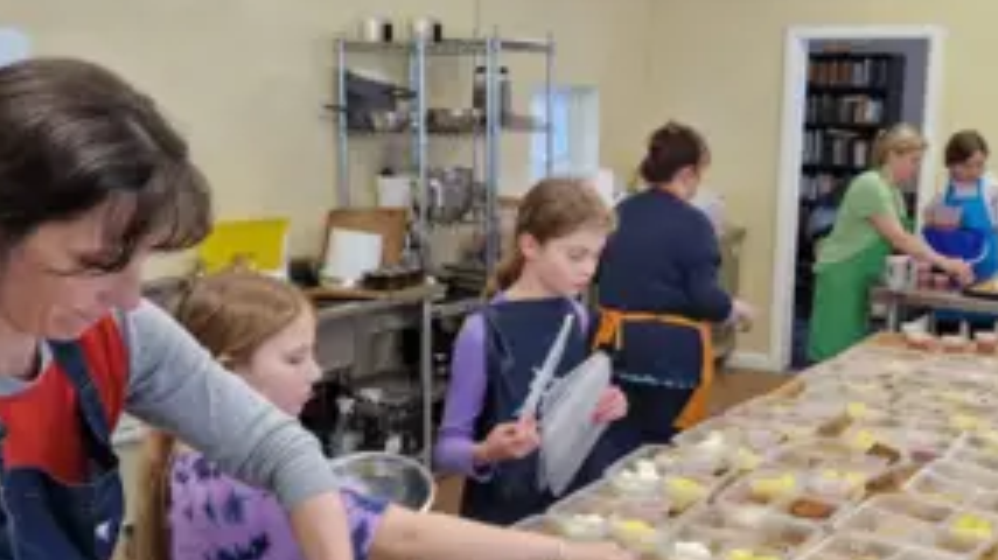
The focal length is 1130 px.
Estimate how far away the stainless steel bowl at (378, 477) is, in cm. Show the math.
Endpoints: (333, 460), (435, 493)
Real size ~ 17.3 cm
Apparent size = sqrt((435 - 333)**2 + (493 - 460)**2) = 107 px
Depth = focal length * real size / apparent size = 1130 * 17.3 / 107 = 182.7 cm
